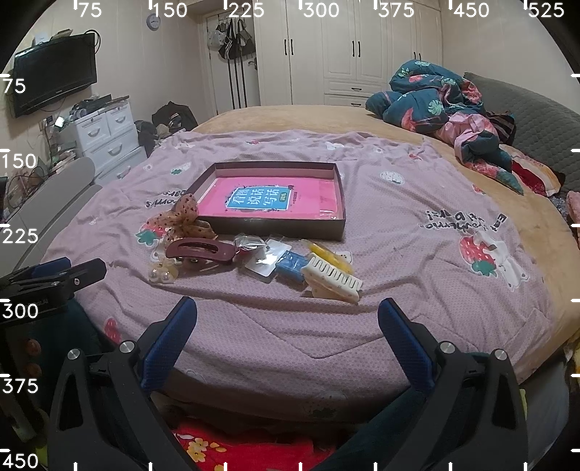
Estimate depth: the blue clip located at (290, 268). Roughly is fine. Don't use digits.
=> two hundred seventy-six millimetres
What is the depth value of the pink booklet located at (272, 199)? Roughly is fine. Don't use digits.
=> four hundred forty millimetres
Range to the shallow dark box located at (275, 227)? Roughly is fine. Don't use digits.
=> three hundred forty-three millimetres
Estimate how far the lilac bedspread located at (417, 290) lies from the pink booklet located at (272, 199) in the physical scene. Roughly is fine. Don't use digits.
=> three hundred twelve millimetres
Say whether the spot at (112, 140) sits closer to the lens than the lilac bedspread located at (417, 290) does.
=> nope
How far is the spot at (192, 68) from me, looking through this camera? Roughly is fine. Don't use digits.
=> two thousand two hundred seventy-nine millimetres
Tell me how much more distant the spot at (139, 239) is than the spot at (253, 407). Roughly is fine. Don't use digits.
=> one hundred forty millimetres
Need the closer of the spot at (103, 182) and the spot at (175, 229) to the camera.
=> the spot at (175, 229)
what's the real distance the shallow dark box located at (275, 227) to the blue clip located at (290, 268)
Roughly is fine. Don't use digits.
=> ninety millimetres
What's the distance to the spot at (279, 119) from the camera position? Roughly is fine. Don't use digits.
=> one thousand one hundred six millimetres
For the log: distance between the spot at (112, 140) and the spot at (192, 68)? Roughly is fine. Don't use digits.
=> two thousand one hundred thirty-six millimetres
